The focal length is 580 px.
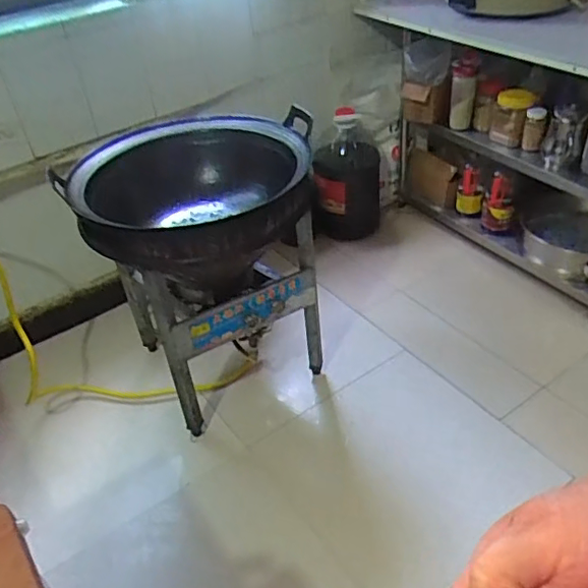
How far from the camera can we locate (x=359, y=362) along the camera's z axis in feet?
5.871

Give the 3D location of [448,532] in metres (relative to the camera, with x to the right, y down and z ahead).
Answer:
(0.372, 0.575, 1.408)

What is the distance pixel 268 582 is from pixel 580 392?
1.045 m

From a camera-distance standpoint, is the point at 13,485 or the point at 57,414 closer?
the point at 13,485

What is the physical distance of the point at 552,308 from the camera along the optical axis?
6.342 feet

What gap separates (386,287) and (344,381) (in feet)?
1.578

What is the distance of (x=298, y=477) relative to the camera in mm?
1530

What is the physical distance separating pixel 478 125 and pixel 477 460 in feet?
3.765

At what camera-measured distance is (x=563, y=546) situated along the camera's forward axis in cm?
26.6

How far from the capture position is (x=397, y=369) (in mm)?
1768

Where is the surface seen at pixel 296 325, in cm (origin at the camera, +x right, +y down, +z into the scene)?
(0.8, 9.7, 182.0)

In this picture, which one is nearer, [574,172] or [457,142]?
[574,172]

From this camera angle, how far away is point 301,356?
1823 millimetres

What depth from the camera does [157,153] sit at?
4.923ft

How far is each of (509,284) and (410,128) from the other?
2.305ft

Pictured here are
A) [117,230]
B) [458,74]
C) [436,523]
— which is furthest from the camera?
[458,74]

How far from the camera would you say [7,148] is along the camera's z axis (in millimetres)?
1618

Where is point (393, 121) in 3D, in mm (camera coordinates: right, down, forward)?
(392, -681, 2306)

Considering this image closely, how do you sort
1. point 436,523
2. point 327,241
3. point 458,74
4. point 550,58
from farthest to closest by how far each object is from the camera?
point 327,241
point 458,74
point 550,58
point 436,523

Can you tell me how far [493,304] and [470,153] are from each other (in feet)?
1.866

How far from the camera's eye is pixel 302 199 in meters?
1.419

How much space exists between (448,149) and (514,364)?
81.8cm
